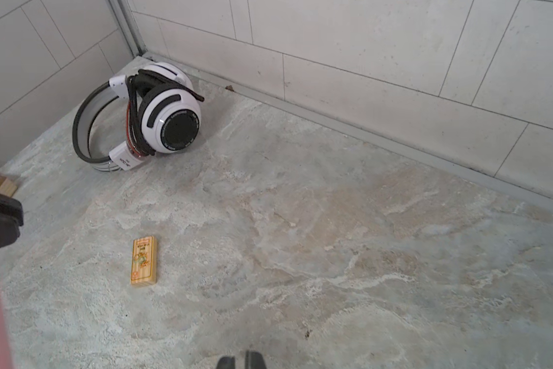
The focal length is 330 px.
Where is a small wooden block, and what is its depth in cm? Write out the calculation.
Location: (146, 245)
Endpoints: (143, 286), (144, 237)
Span in pixels = sqrt((144 - 143)**2 + (286 - 237)**2) = 49 px
Actual span ~ 6.0 cm
Depth = focal length * actual span / span in pixels = 330 * 6.0 / 49 = 40.4 cm
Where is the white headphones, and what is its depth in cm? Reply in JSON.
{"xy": [163, 114], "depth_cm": 47.6}
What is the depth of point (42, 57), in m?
0.651
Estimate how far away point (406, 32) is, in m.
0.398
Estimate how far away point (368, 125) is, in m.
0.523
